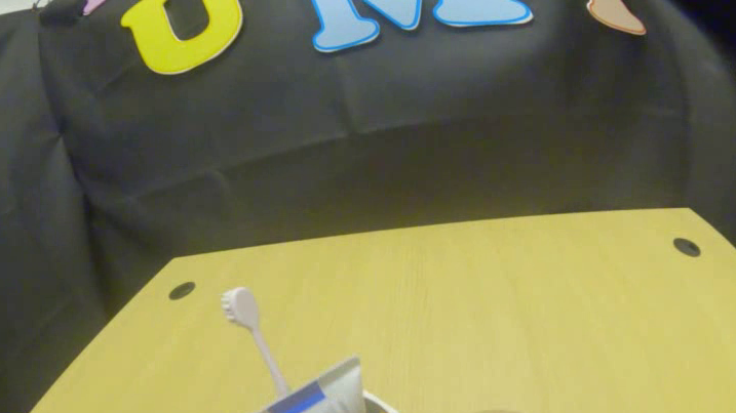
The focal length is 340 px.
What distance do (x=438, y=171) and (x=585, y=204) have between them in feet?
0.931

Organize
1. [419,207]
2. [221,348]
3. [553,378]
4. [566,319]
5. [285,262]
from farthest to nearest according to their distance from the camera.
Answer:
[419,207], [285,262], [221,348], [566,319], [553,378]

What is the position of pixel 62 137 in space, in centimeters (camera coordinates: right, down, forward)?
(-87.8, -31.8, 66.0)

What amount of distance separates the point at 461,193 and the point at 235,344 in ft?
1.467

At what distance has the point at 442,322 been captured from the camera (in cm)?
32.0

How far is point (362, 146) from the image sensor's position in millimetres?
574

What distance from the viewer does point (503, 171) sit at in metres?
0.535

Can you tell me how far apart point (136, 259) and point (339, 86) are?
0.794 metres

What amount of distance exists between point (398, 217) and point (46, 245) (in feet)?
2.731

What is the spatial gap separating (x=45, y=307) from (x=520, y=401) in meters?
1.034

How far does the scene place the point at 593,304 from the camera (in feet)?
0.966

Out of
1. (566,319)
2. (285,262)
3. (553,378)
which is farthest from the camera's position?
(285,262)

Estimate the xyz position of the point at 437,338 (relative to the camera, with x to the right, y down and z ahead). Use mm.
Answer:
(73, 143, 297)

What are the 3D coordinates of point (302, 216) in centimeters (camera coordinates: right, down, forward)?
(-12.9, 2.1, 64.7)

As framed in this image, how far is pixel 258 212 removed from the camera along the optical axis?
26.05 inches

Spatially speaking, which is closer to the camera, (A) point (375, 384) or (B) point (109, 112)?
(A) point (375, 384)

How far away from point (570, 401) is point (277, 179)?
0.606 m

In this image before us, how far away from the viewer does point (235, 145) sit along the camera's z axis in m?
0.618

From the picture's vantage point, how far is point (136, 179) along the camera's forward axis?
69.3 centimetres

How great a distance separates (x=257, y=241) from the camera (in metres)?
0.686

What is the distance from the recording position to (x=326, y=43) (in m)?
0.518

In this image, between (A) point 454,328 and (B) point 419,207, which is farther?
(B) point 419,207
